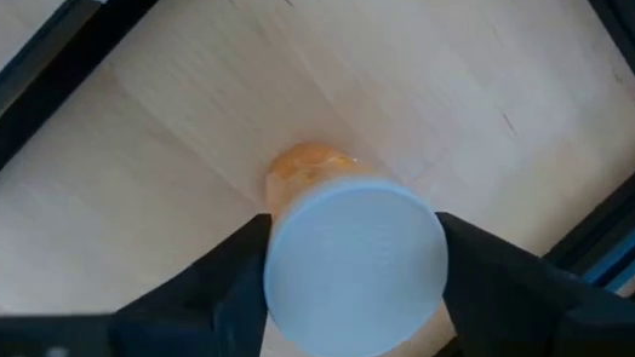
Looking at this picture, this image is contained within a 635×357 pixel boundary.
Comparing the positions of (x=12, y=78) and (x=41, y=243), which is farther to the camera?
(x=41, y=243)

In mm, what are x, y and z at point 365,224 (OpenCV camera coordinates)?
(11, 10, 88)

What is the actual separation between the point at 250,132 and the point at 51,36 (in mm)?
69

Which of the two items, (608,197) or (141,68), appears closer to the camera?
(141,68)

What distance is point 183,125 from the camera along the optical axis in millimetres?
140

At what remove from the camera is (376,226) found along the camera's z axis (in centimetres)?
8.9

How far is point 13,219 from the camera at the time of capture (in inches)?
5.51

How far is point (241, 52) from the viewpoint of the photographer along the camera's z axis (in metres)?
0.136

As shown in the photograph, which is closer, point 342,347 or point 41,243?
point 342,347

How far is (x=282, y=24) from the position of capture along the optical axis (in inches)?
5.35

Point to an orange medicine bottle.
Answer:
[312, 170]

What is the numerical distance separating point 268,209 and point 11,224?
0.093 meters

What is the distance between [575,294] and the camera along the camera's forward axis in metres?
0.066

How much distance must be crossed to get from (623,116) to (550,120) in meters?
0.034

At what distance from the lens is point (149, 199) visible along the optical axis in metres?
0.146

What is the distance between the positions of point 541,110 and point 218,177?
0.132 meters

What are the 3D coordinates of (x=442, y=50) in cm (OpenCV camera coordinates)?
(4.7, -4.8, 14.8)

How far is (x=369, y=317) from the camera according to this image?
0.303ft
